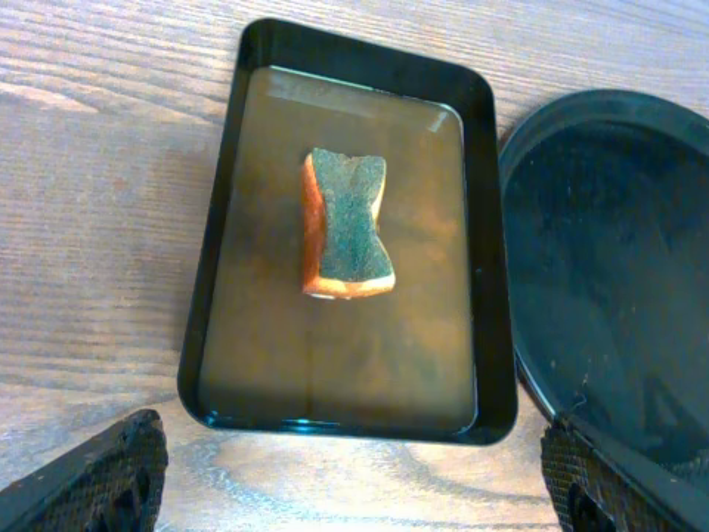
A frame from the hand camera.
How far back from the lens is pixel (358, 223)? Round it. About 30 cm from the camera.
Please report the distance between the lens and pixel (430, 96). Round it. Approximately 39 cm.
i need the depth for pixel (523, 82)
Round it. The depth is 43 cm.
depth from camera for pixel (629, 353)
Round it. That's 35 cm.
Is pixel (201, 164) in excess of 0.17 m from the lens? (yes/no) yes
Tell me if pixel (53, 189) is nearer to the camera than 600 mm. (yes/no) yes
